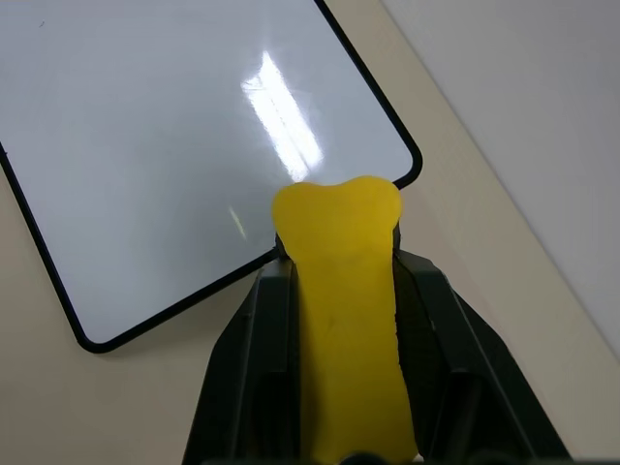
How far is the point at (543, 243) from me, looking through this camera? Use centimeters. I'd say 23.9 centimeters.
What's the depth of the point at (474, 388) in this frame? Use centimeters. Depth: 6.1 centimeters.
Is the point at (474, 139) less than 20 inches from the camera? yes
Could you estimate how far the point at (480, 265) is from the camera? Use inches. It's roughly 9.1 inches from the lens.
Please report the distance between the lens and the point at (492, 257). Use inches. Roughly 9.2 inches from the viewpoint.
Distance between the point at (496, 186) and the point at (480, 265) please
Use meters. Close to 0.052 meters.
